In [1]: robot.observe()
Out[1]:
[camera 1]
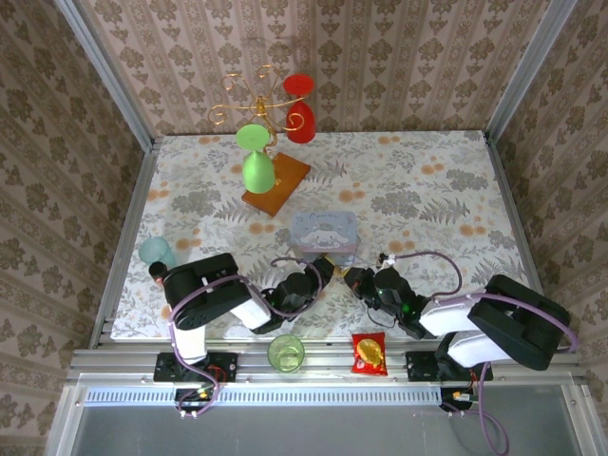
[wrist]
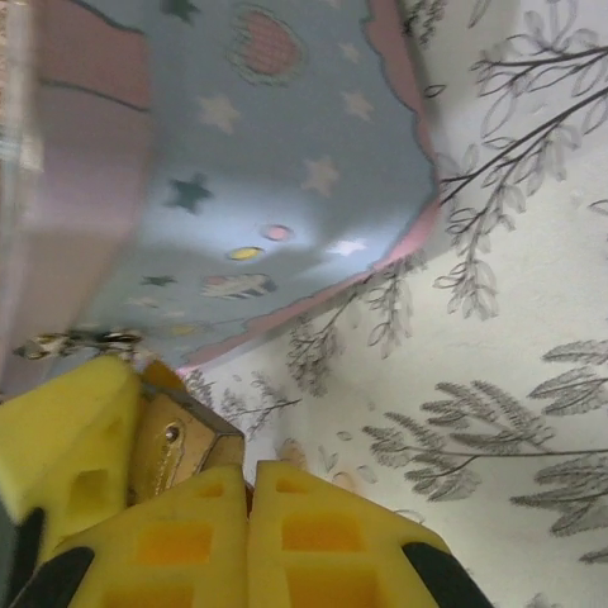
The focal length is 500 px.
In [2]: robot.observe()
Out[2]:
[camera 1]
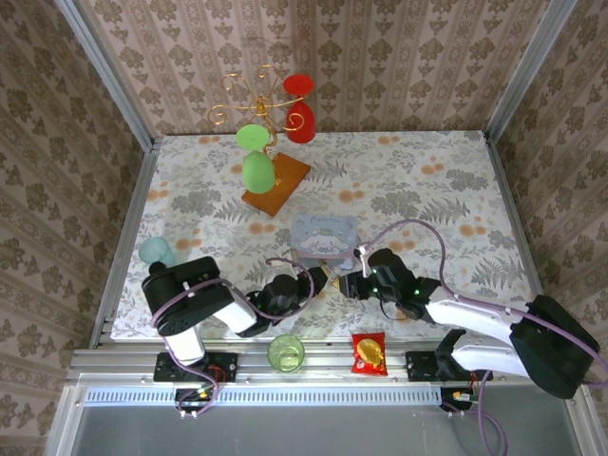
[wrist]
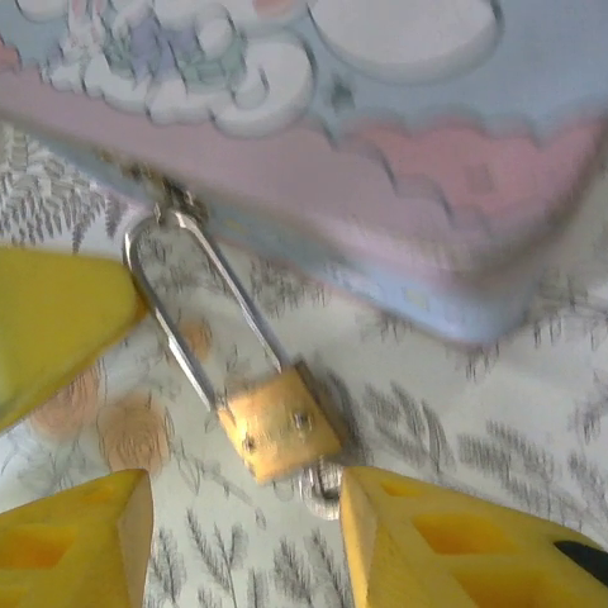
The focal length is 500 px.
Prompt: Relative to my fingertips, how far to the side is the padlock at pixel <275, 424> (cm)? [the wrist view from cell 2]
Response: 0.9 cm right

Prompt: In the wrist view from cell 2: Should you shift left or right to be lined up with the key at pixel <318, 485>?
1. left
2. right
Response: 2

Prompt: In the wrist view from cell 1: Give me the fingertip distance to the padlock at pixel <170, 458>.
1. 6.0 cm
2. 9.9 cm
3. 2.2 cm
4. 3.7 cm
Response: 3

